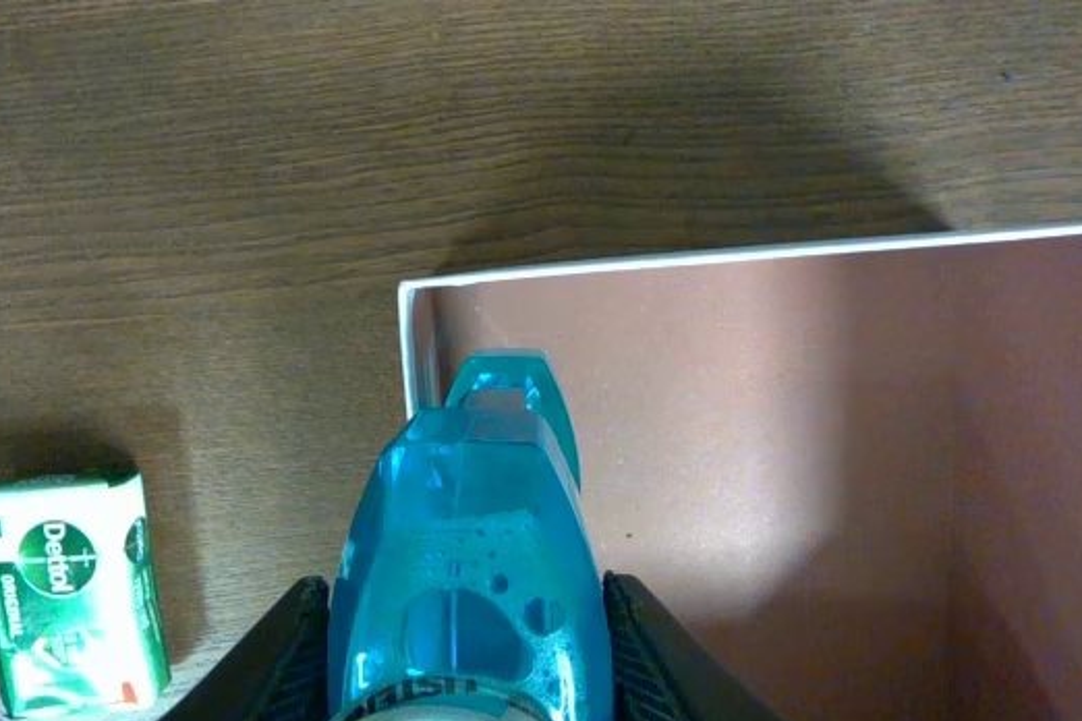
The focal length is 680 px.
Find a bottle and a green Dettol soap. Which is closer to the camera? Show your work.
Bottle: pixel (467, 624), depth ≈ 7.3 cm
Green Dettol soap: pixel (57, 527), depth ≈ 23.3 cm
Depths: 7.3 < 23.3
Closer to the camera: bottle
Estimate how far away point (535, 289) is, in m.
0.245
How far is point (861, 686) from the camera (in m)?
0.264
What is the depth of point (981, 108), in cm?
23.4
